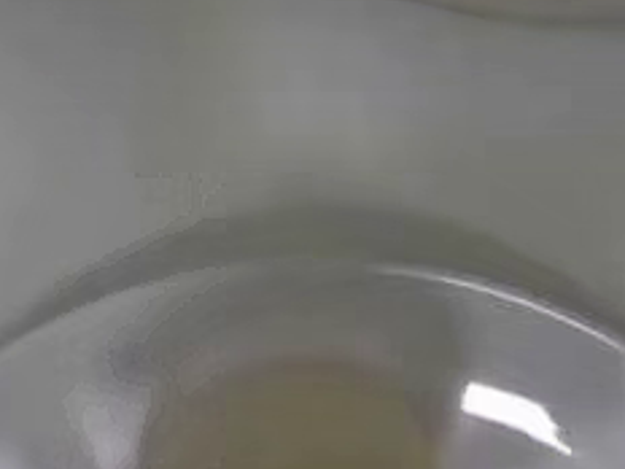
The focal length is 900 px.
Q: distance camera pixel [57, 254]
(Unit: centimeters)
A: 25.6
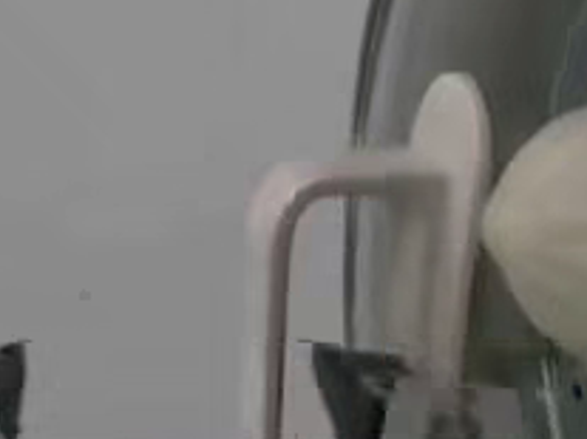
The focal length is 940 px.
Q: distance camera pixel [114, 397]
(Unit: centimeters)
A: 54.1
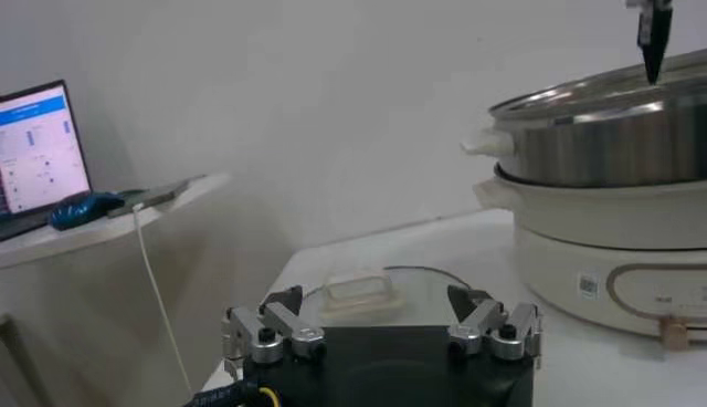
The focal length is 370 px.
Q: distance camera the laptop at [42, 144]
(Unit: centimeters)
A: 73.5
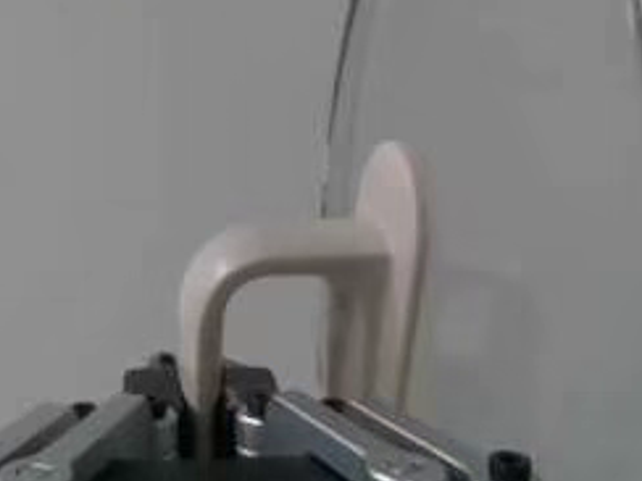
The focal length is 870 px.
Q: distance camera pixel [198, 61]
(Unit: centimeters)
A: 55.3
